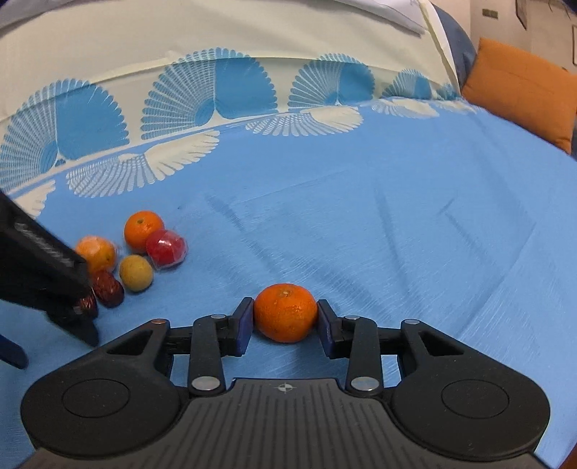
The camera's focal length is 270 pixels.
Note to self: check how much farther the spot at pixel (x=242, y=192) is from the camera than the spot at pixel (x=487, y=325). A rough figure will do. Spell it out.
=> five inches
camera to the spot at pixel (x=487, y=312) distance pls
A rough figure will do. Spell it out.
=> six inches
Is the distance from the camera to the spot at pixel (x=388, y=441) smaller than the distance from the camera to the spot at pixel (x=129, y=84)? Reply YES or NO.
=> YES
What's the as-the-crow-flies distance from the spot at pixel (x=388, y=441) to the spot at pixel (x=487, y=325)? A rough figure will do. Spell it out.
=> six inches
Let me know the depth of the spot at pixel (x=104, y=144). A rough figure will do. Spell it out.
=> fourteen inches
